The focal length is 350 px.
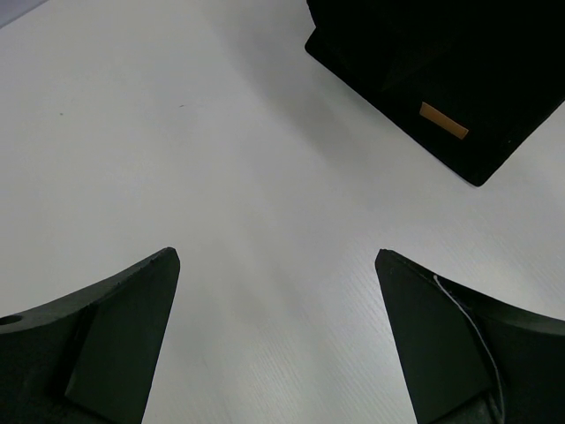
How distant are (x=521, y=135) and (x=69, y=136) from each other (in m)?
0.486

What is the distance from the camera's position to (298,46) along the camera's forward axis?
0.415 m

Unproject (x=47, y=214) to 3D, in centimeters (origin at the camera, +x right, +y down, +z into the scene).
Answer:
(-27.5, -0.1, 39.6)

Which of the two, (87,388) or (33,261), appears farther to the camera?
(33,261)

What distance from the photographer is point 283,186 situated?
0.371 m

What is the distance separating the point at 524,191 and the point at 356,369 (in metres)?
0.241

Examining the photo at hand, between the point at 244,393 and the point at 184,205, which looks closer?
the point at 244,393

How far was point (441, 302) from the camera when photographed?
0.301 ft

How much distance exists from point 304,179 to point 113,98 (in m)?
0.266

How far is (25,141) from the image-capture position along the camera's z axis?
0.427 metres

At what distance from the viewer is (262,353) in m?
0.329

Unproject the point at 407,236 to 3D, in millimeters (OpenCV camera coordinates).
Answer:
(123, 21, 341)

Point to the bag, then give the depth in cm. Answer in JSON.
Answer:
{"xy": [424, 79], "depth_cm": 32.2}

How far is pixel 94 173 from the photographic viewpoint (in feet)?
1.323

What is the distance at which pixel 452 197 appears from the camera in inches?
13.61

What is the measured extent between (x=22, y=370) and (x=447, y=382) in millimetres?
95

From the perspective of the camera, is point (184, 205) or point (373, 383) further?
point (184, 205)

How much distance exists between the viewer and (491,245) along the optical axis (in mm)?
329
